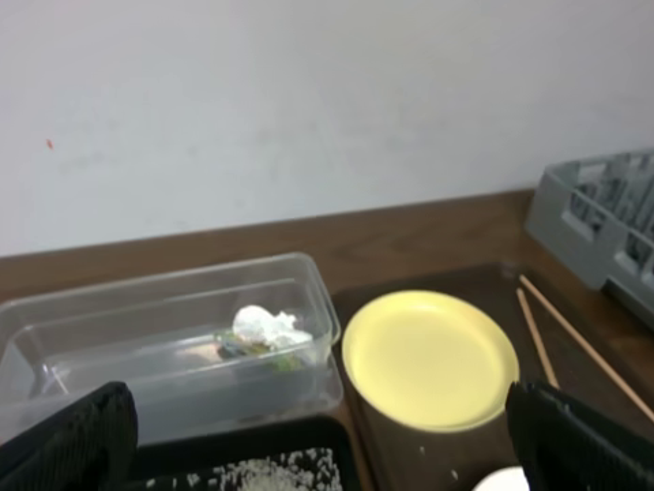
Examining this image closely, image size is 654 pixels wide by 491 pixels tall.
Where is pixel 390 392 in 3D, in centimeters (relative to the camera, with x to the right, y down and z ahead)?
(6.5, 15.0, 45.3)

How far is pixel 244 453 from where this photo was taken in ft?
1.291

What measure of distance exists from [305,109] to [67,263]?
0.399 m

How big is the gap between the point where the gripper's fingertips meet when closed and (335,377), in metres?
0.380

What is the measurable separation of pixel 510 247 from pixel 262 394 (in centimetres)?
43.1

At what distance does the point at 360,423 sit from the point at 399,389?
0.057 metres

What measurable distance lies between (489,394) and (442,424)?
0.210 ft

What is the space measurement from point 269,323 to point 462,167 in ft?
1.410

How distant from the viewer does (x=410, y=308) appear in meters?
0.541

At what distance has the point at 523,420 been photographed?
8.5 centimetres

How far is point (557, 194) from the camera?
2.017 ft

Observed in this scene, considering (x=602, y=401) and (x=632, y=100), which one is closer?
(x=602, y=401)

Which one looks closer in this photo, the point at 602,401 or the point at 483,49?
the point at 602,401

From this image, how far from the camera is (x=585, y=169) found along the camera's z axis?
67.2cm

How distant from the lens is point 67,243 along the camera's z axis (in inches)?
25.10

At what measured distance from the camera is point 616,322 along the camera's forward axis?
537 mm

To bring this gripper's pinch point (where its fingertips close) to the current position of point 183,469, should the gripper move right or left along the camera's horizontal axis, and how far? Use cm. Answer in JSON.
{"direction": "left", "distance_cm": 12.5}

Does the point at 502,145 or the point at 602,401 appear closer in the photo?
the point at 602,401

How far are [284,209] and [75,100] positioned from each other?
1.021 feet

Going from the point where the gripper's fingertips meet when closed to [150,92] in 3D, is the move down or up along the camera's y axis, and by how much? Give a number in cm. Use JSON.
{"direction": "up", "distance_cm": 22.5}

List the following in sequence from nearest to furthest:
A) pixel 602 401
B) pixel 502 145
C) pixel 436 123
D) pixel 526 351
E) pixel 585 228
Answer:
pixel 602 401 < pixel 526 351 < pixel 585 228 < pixel 436 123 < pixel 502 145

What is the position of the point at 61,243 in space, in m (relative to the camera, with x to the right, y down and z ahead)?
(-0.387, -0.003, 0.635)

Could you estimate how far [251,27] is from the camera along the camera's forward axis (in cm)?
53.3

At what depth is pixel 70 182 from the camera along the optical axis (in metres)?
0.588

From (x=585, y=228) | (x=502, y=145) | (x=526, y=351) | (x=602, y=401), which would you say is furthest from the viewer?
(x=502, y=145)

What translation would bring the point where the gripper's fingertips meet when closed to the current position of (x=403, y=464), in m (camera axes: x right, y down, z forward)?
(0.072, 0.163, 0.302)

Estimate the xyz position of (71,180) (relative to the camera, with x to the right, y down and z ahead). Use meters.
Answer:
(-0.344, -0.087, 0.587)
